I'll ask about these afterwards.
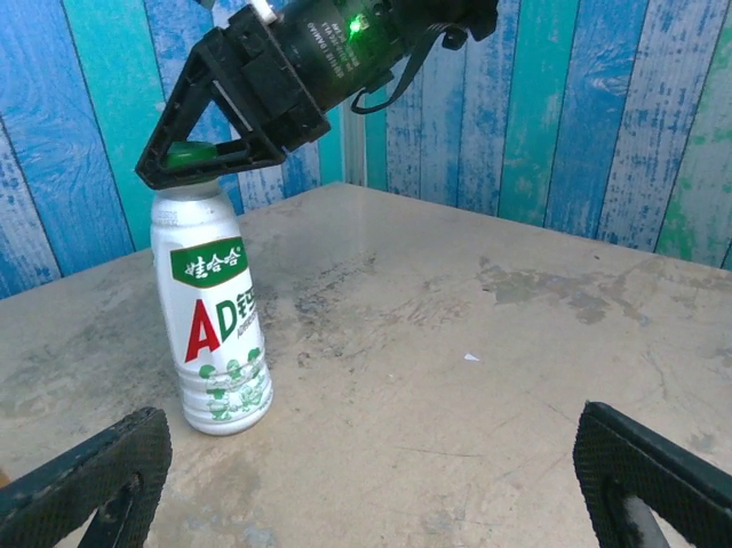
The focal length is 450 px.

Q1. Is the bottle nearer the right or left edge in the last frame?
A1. Left.

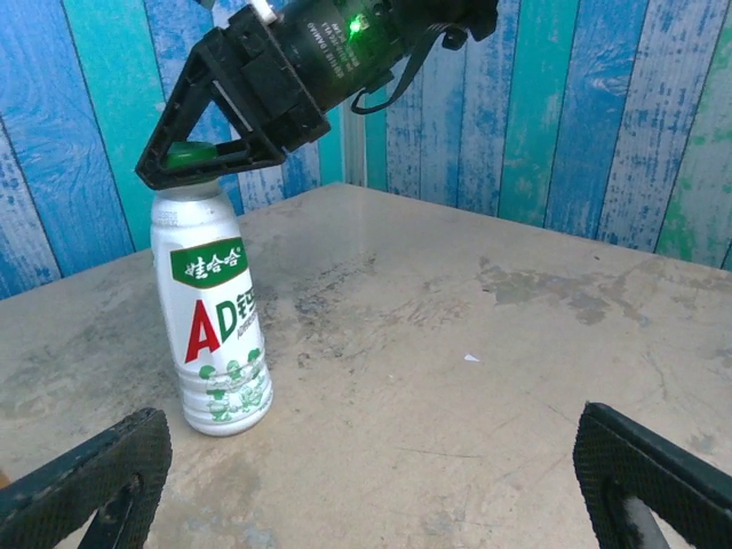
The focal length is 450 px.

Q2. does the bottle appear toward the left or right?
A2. Left.

